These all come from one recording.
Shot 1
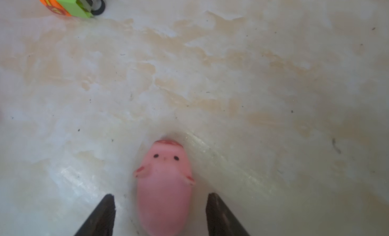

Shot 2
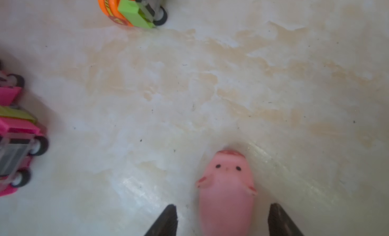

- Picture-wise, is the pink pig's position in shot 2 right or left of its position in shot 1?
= right
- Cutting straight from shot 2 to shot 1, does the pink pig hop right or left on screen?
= left
